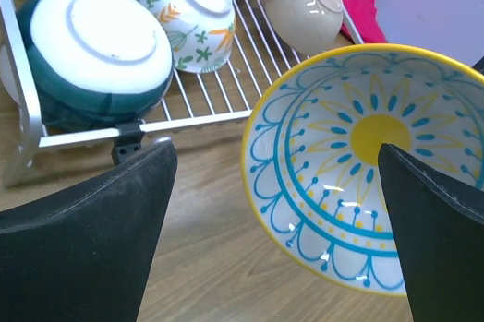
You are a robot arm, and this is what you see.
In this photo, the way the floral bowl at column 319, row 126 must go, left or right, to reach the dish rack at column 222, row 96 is left.
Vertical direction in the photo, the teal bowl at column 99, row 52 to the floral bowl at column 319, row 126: down.
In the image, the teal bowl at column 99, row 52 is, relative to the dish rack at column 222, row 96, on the left.
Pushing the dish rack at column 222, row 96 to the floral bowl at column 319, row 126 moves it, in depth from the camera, closer
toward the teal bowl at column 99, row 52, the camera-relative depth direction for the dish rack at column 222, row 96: closer
